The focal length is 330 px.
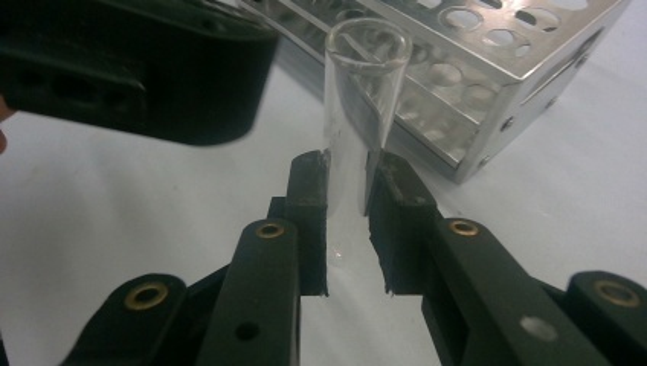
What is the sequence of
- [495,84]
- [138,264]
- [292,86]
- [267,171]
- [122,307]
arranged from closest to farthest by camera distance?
1. [122,307]
2. [495,84]
3. [138,264]
4. [267,171]
5. [292,86]

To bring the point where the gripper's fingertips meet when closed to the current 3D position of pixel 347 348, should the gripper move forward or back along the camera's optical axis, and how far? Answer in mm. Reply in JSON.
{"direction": "forward", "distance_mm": 32}

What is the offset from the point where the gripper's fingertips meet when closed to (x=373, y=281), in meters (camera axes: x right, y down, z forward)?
(0.015, 0.041, 0.047)

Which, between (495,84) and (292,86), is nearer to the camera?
(495,84)

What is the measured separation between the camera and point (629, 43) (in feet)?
0.798

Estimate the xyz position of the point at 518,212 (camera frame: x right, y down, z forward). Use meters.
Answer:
(0.104, 0.016, 0.175)

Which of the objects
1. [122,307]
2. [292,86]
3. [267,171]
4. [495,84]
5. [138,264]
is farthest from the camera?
[292,86]

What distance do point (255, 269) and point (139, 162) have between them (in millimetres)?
177

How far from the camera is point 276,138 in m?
0.210

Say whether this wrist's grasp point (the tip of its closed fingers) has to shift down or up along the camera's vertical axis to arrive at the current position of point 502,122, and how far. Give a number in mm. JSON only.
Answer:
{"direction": "up", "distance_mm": 34}

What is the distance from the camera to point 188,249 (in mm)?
172

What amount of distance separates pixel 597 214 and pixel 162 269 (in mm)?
227

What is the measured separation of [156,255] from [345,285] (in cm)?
9.8

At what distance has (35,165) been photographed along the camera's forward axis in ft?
0.672

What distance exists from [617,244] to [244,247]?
190 millimetres

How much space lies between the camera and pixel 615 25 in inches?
10.04

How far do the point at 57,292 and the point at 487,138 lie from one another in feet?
0.724

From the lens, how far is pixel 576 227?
0.556 feet

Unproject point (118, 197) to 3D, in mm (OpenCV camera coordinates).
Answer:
(-118, 9, 190)

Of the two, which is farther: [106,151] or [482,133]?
[106,151]

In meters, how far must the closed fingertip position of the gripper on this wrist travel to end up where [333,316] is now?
0.068

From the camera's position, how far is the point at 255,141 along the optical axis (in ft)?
0.688

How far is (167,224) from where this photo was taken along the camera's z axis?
180 millimetres

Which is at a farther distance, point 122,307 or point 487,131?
point 487,131

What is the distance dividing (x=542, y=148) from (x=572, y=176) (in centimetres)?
2.2

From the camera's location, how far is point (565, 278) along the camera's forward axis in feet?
0.512

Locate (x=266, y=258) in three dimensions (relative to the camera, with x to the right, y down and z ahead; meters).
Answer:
(-0.011, 0.015, 0.064)
